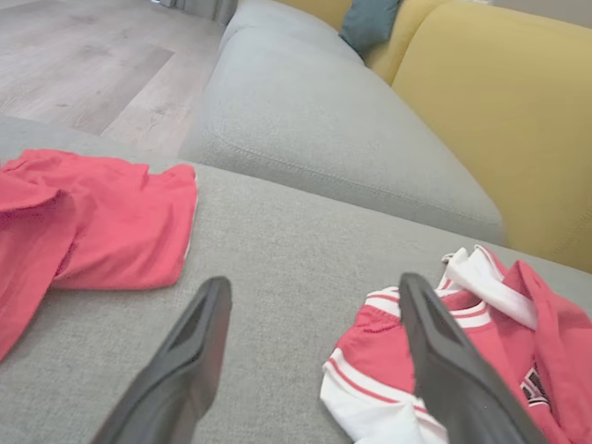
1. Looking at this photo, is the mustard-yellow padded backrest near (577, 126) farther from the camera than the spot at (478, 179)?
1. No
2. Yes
1
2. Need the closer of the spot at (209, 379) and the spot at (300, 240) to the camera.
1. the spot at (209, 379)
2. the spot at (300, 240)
1
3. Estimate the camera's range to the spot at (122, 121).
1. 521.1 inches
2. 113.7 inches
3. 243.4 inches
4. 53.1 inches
4
